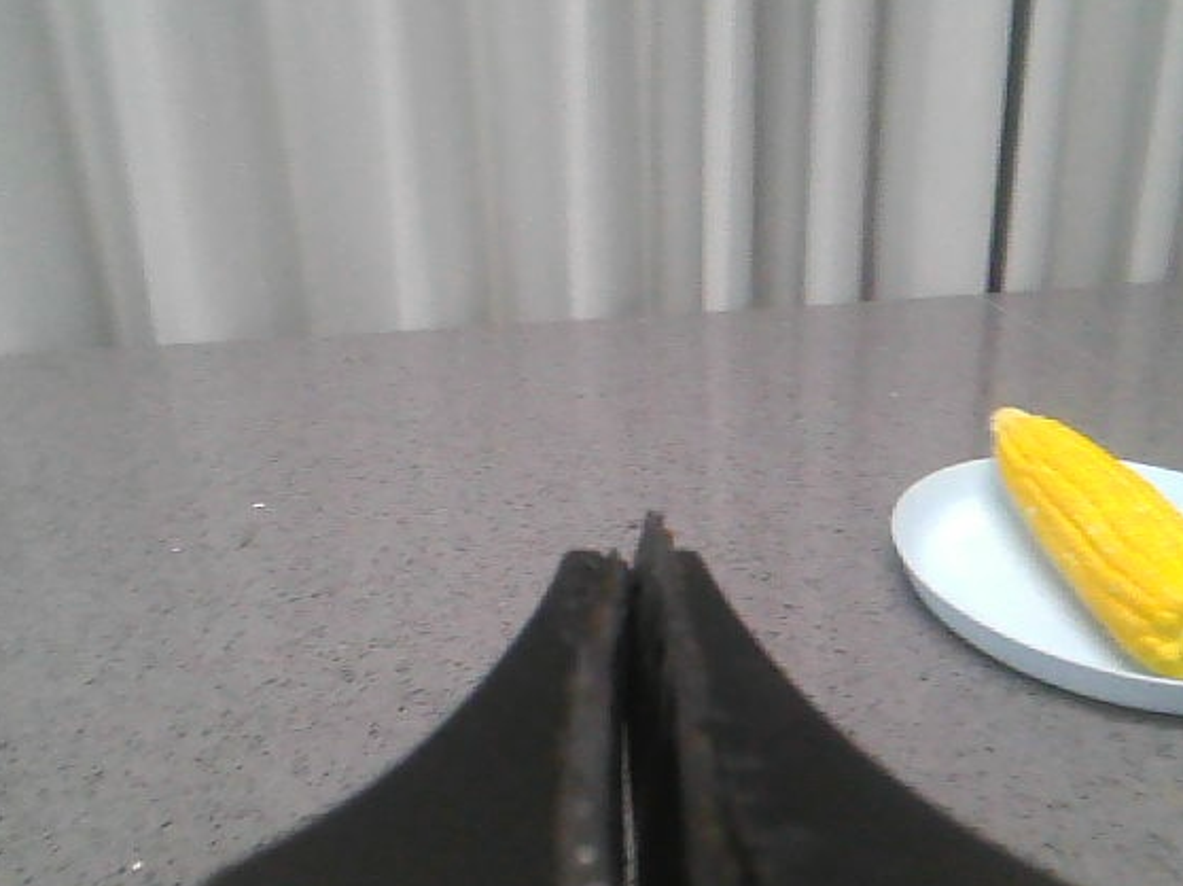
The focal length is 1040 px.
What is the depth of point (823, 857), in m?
0.064
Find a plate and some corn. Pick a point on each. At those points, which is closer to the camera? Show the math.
Plate: pixel (980, 573), depth ≈ 45.0 cm
Corn: pixel (1173, 598), depth ≈ 36.7 cm
Compare the depths: 36.7 < 45.0
Answer: corn
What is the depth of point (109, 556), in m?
0.480
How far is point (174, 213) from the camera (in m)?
0.729
